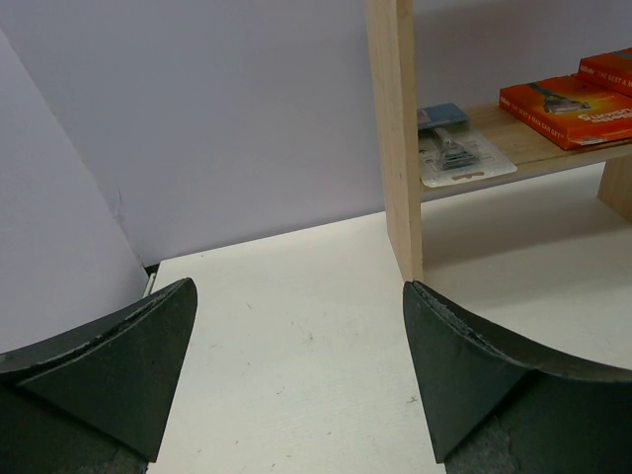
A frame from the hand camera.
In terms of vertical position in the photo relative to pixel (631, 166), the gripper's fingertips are further down.
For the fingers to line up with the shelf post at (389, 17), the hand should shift 7.3 centimeters to the right.
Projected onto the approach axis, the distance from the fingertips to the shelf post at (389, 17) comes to 32.2 centimeters.
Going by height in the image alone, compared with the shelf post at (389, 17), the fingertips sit lower.
